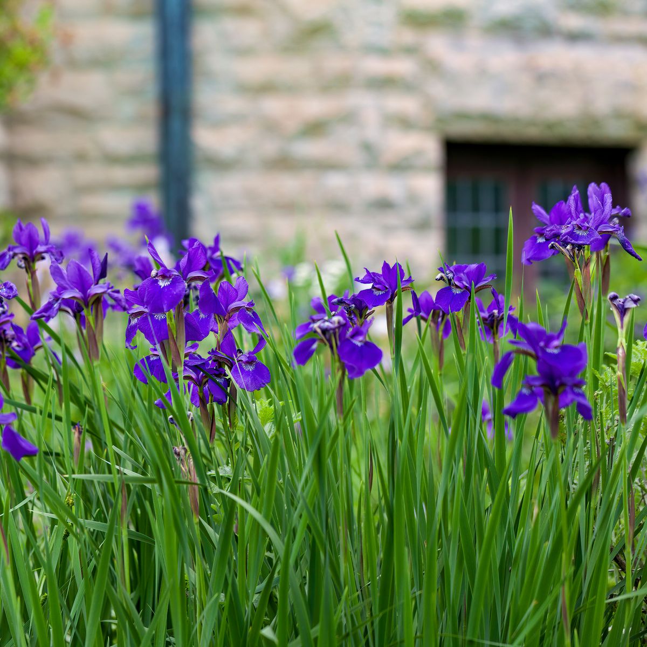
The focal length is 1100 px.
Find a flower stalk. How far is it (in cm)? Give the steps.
Position in the image: (621, 349)
Endpoints: (622, 297), (622, 425)
Size in the image = 425 - 297 = 128 px
True size ≈ 11.8 cm
Depth = focal length * true size / size in the image = 1100 * 11.8 / 128 = 101.4 cm
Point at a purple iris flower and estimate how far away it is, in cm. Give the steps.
Position in the image: (549, 375)
Endpoints: (524, 323), (557, 432)
Size in the image = sqrt((557 - 524)^2 + (432 - 323)^2) = 114 px
True size ≈ 9.7 cm
Depth = focal length * true size / size in the image = 1100 * 9.7 / 114 = 93.6 cm
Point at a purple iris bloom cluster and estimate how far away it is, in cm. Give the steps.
Position in the image: (190, 323)
Endpoints: (151, 243), (231, 411)
Size in the image = sqrt((231 - 151)^2 + (411 - 243)^2) = 186 px
True size ≈ 17.3 cm
Depth = focal length * true size / size in the image = 1100 * 17.3 / 186 = 102.3 cm
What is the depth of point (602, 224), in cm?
105.4
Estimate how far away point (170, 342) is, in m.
1.008
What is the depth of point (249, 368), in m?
1.033
